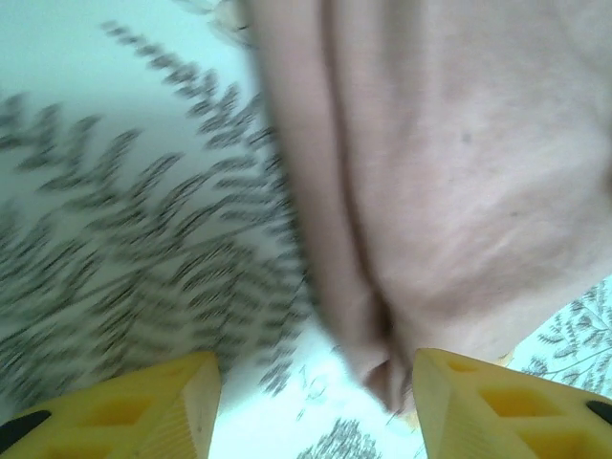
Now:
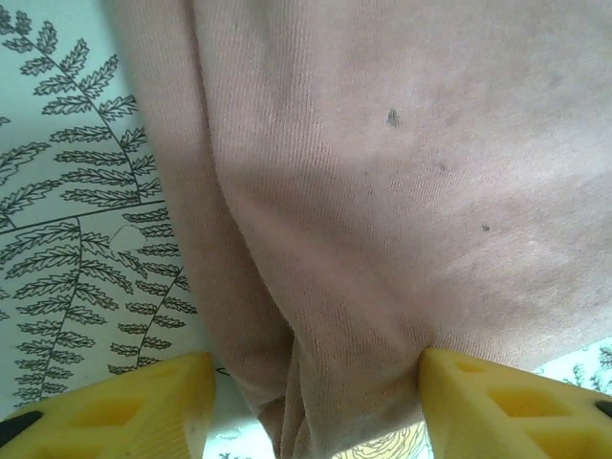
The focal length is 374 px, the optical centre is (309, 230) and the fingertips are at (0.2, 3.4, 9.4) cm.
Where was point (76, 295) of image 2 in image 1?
[232, 302]
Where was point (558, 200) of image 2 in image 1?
[555, 188]
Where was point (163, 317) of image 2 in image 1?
[296, 311]
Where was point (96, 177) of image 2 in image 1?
[243, 199]
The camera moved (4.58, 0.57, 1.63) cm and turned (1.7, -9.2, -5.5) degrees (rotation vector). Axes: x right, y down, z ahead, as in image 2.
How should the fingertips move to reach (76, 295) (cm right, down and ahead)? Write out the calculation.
Match in image 1: (232, 302)
Lens distortion: small
With the camera's turn undone = (232, 302) rotated by (-1.7, 9.2, 5.5) degrees = (286, 307)
Disparity in x = 286 - 76 = 210 px
Pixels from centre = 286 - 309 = -23 px
Depth = (focal length * move right - pixels from centre * move ahead) / disparity = (374 * 4.58 - (-23) * 1.63) / 210 = (1712.92 - (-37.49)) / 210 = 1750.41 / 210 = 8.3 cm
Right of the camera = (x - centre x) * depth / focal length = (76 - 309) * 8.3 / 374 = -5.2 cm
Down from the camera = (y - centre y) * depth / focal length = (295 - 230) * 8.3 / 374 = 1.4 cm
Offset = (right, down, depth) - fingertips = (-5.2, 1.4, 8.3) - (0.2, 3.4, 9.4) = (-5.4, -2.0, -1.1) cm
Between the fingers? no
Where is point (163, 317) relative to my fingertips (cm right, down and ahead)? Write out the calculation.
Match in image 1: (296, 311)
Lens distortion: small
With the camera's turn undone = (296, 311) rotated by (-1.7, 9.2, 5.5) degrees = (348, 324)
Disparity in x = 348 - 163 = 185 px
Pixels from centre = 348 - 309 = 39 px
Depth = (focal length * move right - pixels from centre * move ahead) / disparity = (374 * 4.58 - 39 * 1.63) / 185 = (1712.92 - 63.57) / 185 = 1649.35 / 185 = 8.9 cm
Right of the camera = (x - centre x) * depth / focal length = (163 - 309) * 8.9 / 374 = -3.5 cm
Down from the camera = (y - centre y) * depth / focal length = (317 - 230) * 8.9 / 374 = 2.1 cm
Offset = (right, down, depth) - fingertips = (-3.5, 2.1, 8.9) - (0.2, 3.4, 9.4) = (-3.7, -1.3, -0.5) cm
Between the fingers? maybe
